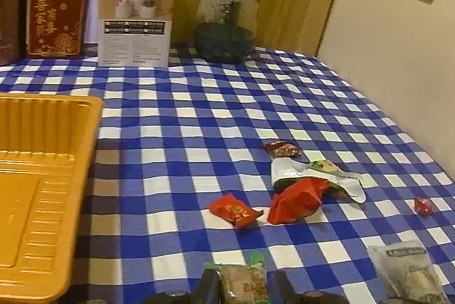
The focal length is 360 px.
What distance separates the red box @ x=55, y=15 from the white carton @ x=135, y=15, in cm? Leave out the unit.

15.8

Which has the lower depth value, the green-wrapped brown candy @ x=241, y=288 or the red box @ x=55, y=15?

green-wrapped brown candy

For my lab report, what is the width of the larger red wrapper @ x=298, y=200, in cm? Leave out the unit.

3.9

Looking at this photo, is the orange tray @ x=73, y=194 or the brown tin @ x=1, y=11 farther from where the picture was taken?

brown tin

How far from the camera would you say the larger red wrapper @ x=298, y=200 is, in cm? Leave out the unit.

36.2

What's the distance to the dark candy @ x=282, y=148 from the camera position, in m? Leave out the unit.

0.470

